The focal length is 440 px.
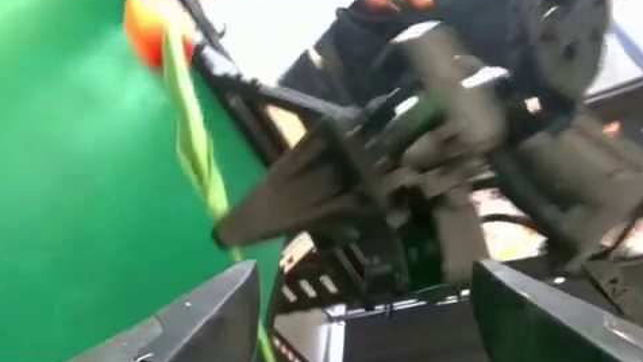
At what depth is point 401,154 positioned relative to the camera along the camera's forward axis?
0.681 ft

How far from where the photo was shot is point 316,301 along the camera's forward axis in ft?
2.622

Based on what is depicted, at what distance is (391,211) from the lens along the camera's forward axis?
0.219 metres

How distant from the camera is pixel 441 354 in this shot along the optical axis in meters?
2.196

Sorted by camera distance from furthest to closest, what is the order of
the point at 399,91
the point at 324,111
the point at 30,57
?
the point at 324,111, the point at 30,57, the point at 399,91

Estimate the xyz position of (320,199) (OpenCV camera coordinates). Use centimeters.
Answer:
(0.0, 0.9, 21.6)

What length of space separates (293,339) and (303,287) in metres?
1.513

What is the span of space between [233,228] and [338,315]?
100.66 inches

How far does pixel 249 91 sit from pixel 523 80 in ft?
1.236

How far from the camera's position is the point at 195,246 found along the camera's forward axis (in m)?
0.450

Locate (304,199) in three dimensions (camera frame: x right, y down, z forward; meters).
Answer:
(-0.008, 0.009, 0.214)

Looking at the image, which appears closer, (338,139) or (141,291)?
(338,139)

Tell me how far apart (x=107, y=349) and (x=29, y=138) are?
0.325 metres

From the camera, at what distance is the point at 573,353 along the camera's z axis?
67mm

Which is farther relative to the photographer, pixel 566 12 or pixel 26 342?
pixel 26 342

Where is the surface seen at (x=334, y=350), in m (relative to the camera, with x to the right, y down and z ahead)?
(0.075, 0.980, 2.473)

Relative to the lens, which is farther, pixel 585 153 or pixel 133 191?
pixel 133 191

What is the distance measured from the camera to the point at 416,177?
213 millimetres

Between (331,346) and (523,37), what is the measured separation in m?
2.471

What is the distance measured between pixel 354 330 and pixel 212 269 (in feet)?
7.401

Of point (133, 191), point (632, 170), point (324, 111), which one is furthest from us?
point (324, 111)

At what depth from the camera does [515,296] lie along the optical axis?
8.4 centimetres

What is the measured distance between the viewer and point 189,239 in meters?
0.447
